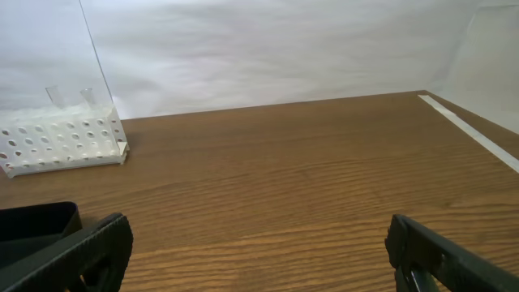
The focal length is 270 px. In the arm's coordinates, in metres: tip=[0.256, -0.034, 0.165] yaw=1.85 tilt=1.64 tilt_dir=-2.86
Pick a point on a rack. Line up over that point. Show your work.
Rack: pixel (66, 142)
Spot straight below the gripper: below the picture
Offset right in the picture ≈ -0.333 m
Offset up in the picture ≈ 0.271 m
Picture right, in the arm's axes = (cos(yaw), sin(yaw)) = (cos(1.85), sin(1.85)) = (-0.276, 0.961)
Picture up, in the arm's axes = (-sin(yaw), cos(yaw)) = (-0.961, -0.276)
Move = offset right × picture right + offset up × picture up = -0.333 × (-0.276, 0.961) + 0.271 × (-0.961, -0.276) = (-0.169, -0.395) m
Goal = tip + move = (0.256, -0.034) + (-0.169, -0.395) = (0.087, -0.429) m
Distance to move = √((-0.169)² + (-0.395)²) = 0.430 m
Lined up to begin with (within 0.02 m)? 0.430 ≥ 0.02, so no
